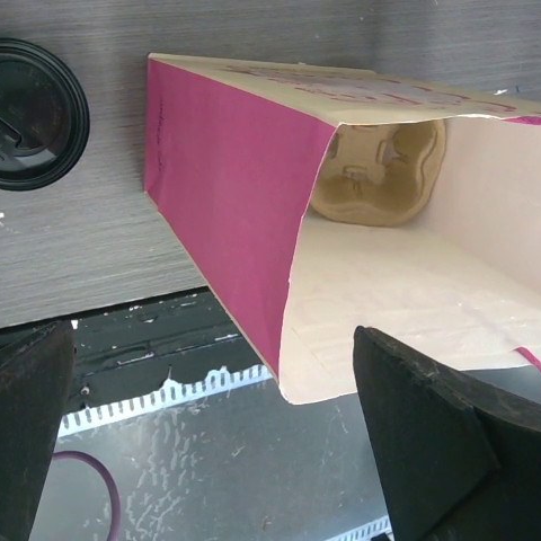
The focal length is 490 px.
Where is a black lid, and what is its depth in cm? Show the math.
Position in the image: (10, 106)
Edges: (9, 38), (9, 189)
Size in the image = 189 - 38 = 151 px
Actual size ~ 9.2 cm
Depth = focal length * actual size / size in the image = 490 * 9.2 / 151 = 29.9 cm
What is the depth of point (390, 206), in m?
0.395
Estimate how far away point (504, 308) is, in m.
0.291
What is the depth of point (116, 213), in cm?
41.5
